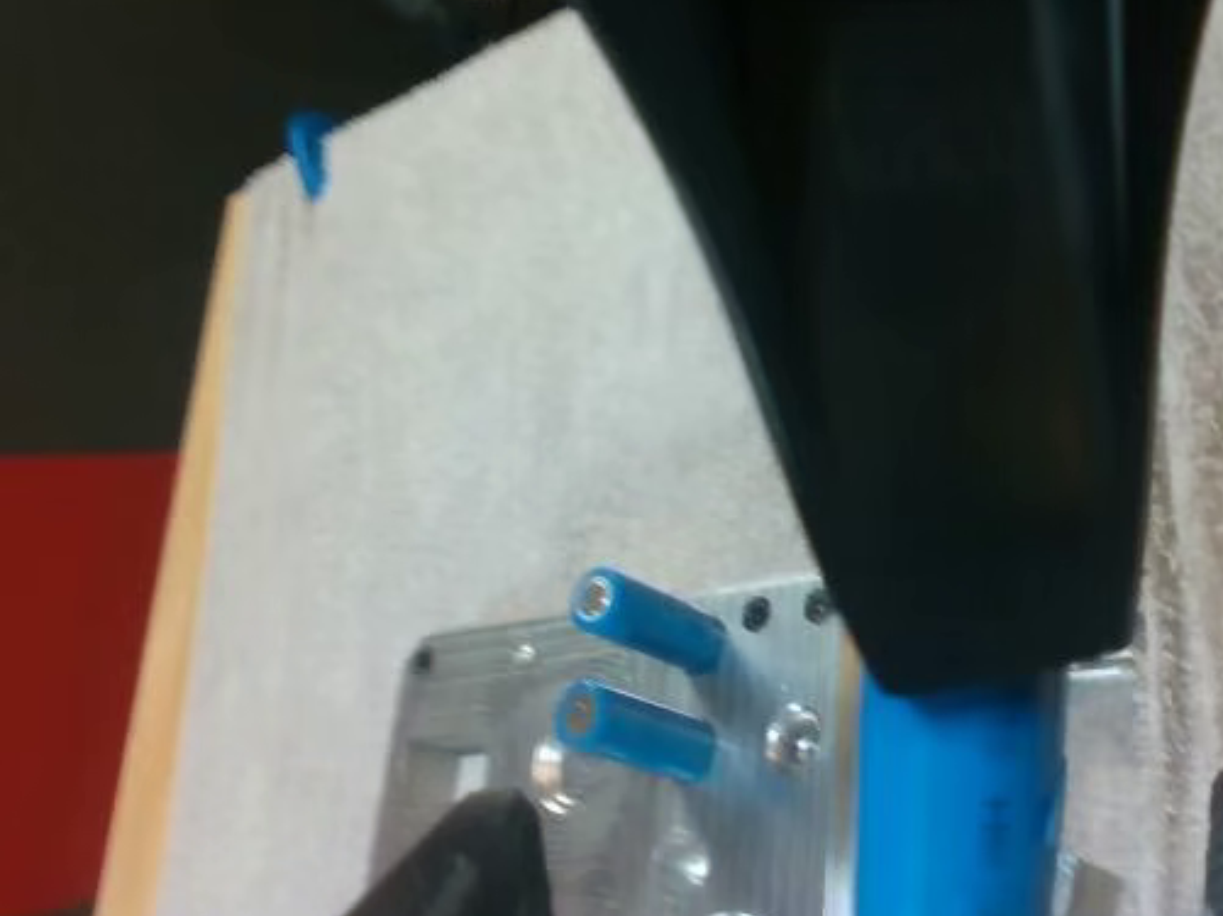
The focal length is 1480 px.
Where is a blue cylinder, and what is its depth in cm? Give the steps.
Position in the image: (599, 719)
Endpoints: (625, 762), (646, 703)
Span in pixels = sqrt((646 - 625)**2 + (762 - 703)**2) = 63 px
Physical span ~ 1.6 cm
Depth = focal length * physical span / span in pixels = 1480 * 1.6 / 63 = 37.6 cm
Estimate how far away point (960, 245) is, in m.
0.093
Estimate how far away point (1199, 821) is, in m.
0.390
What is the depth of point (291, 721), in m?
0.626
